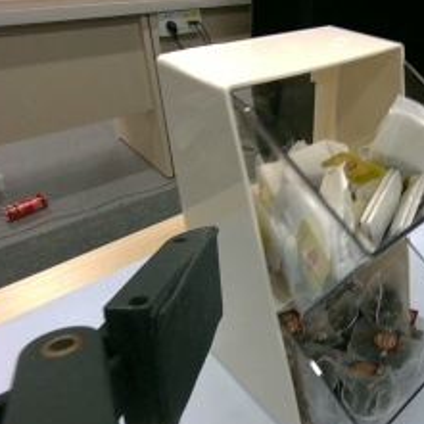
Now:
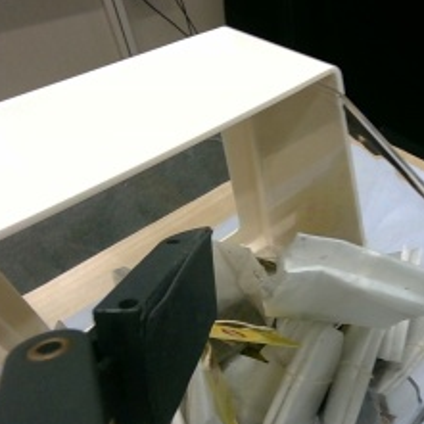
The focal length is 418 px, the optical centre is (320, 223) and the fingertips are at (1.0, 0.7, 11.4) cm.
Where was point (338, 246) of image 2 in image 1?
[415, 106]
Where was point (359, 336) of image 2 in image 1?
[412, 183]
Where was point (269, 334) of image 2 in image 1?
[367, 168]
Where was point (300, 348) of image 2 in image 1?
[383, 178]
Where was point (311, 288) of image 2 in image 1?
[399, 129]
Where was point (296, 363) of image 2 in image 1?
[381, 186]
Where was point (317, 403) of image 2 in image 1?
[389, 215]
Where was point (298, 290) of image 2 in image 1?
[393, 130]
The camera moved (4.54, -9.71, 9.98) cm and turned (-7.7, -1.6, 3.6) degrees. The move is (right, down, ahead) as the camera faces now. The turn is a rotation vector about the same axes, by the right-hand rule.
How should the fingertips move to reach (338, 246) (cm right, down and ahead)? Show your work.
Same point in image 1: (415, 106)
Lens distortion: small
Corrected for the turn = (415, 106) rotated by (7.7, 1.6, -3.6) degrees = (423, 35)
Disparity in y = 35 - 246 = -211 px
Pixels from centre = 35 - 223 = -188 px
Depth = (focal length * move down - pixels from centre * move ahead) / disparity = (418 * (-9.71) - (-188) * 9.98) / (-211) = (-4058.78 - (-1876.24)) / (-211) = -2182.54 / (-211) = 10.3 cm
Right of the camera = (x - centre x) * depth / focal length = (338 - 320) * 10.3 / 418 = 0.4 cm
Down from the camera = (y - centre y) * depth / focal length = (246 - 223) * 10.3 / 418 = 0.6 cm
Offset = (right, down, depth) - fingertips = (0.4, 0.6, 10.3) - (1.0, 0.7, 11.4) = (-0.6, -0.1, -1.1) cm
Is that point where the fingertips would close? yes
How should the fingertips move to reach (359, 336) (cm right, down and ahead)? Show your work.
Same point in image 1: (412, 183)
Lens distortion: small
Corrected for the turn = (412, 183) rotated by (7.7, 1.6, -3.6) degrees = (422, 118)
Disparity in y = 118 - 336 = -218 px
Pixels from centre = 118 - 223 = -105 px
Depth = (focal length * move down - pixels from centre * move ahead) / disparity = (418 * (-9.71) - (-105) * 9.98) / (-218) = (-4058.78 - (-1047.9)) / (-218) = -3010.88 / (-218) = 13.8 cm
Right of the camera = (x - centre x) * depth / focal length = (359 - 320) * 13.8 / 418 = 1.3 cm
Down from the camera = (y - centre y) * depth / focal length = (336 - 223) * 13.8 / 418 = 3.7 cm
Offset = (right, down, depth) - fingertips = (1.3, 3.7, 13.8) - (1.0, 0.7, 11.4) = (0.3, 3.0, 2.4) cm
Is that point where the fingertips would close? no
